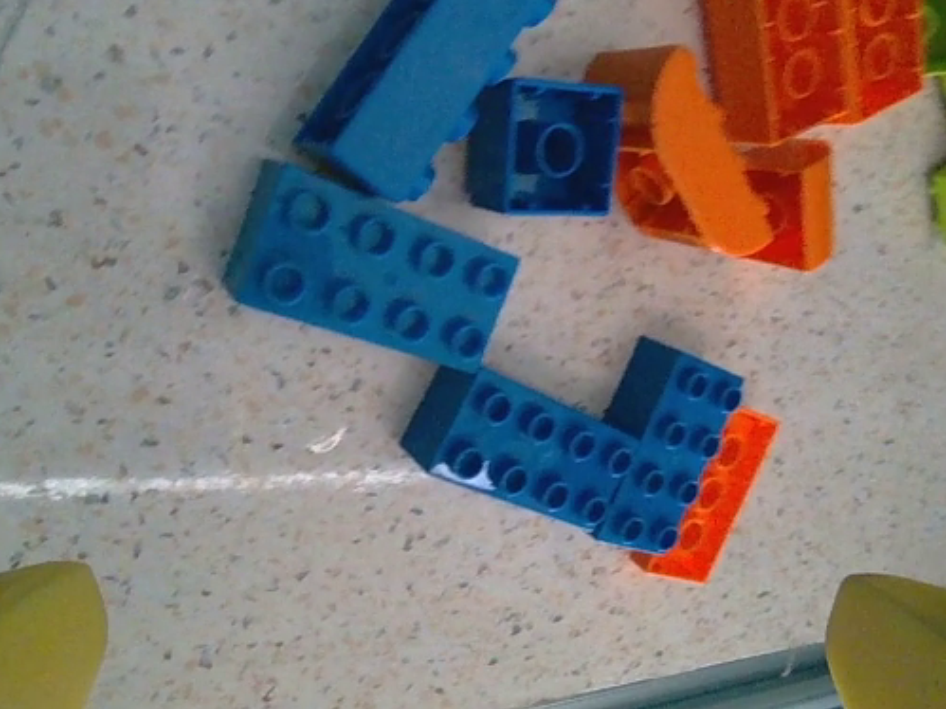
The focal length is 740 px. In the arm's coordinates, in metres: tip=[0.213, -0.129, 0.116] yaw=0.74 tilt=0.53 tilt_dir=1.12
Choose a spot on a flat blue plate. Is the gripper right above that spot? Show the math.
Flat blue plate: pixel (368, 262)
Spot straight below the gripper: (263, 369)
Offset right in the picture ≈ 0.022 m
Offset up in the picture ≈ 0.029 m
Picture right, in the arm's axes = (cos(yaw), sin(yaw)) = (cos(0.74), sin(0.74)) = (0.738, 0.674)
Picture up, in the arm's axes = (-sin(yaw), cos(yaw)) = (-0.674, 0.738)
Move = offset right × picture right + offset up × picture up = 0.022 × (0.738, 0.674) + 0.029 × (-0.674, 0.738) = (-0.003, 0.036) m
Goal = tip + move = (0.213, -0.129) + (-0.003, 0.036) = (0.210, -0.093) m
Length of the move = √((-0.003)² + 0.036²) = 0.036 m
Lined up (within 0.02 m)? 0.036 ≥ 0.02, so no
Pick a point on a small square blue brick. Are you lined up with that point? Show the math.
Small square blue brick: pixel (545, 148)
Spot straight below the gripper: (263, 369)
Offset right in the picture ≈ 0.072 m
Offset up in the picture ≈ 0.052 m
Picture right, in the arm's axes = (cos(yaw), sin(yaw)) = (cos(0.74), sin(0.74)) = (0.738, 0.674)
Picture up, in the arm's axes = (-sin(yaw), cos(yaw)) = (-0.674, 0.738)
Move = offset right × picture right + offset up × picture up = 0.072 × (0.738, 0.674) + 0.052 × (-0.674, 0.738) = (0.018, 0.087) m
Goal = tip + move = (0.213, -0.129) + (0.018, 0.087) = (0.231, -0.042) m
Length of the move = √(0.018² + 0.087²) = 0.089 m
Lined up (within 0.02 m)? 0.089 ≥ 0.02, so no
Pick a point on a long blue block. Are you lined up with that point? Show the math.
Long blue block: pixel (431, 44)
Spot straight below the gripper: (263, 369)
Offset right in the picture ≈ 0.032 m
Offset up in the picture ≈ 0.074 m
Picture right, in the arm's axes = (cos(yaw), sin(yaw)) = (cos(0.74), sin(0.74)) = (0.738, 0.674)
Picture up, in the arm's axes = (-sin(yaw), cos(yaw)) = (-0.674, 0.738)
Move = offset right × picture right + offset up × picture up = 0.032 × (0.738, 0.674) + 0.074 × (-0.674, 0.738) = (-0.026, 0.076) m
Goal = tip + move = (0.213, -0.129) + (-0.026, 0.076) = (0.187, -0.053) m
Length of the move = √((-0.026)² + 0.076²) = 0.080 m
Lined up (within 0.02 m)? 0.080 ≥ 0.02, so no
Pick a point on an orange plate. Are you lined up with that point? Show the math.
Orange plate: pixel (728, 490)
Spot straight below the gripper: (263, 369)
Offset right in the picture ≈ 0.153 m
Offset up in the picture ≈ -0.064 m
Picture right, in the arm's axes = (cos(yaw), sin(yaw)) = (cos(0.74), sin(0.74)) = (0.738, 0.674)
Picture up, in the arm's axes = (-sin(yaw), cos(yaw)) = (-0.674, 0.738)
Move = offset right × picture right + offset up × picture up = 0.153 × (0.738, 0.674) + (-0.064) × (-0.674, 0.738) = (0.156, 0.056) m
Goal = tip + move = (0.213, -0.129) + (0.156, 0.056) = (0.369, -0.073) m
Length of the move = √(0.156² + 0.056²) = 0.166 m
Lined up (within 0.02 m)? 0.166 ≥ 0.02, so no
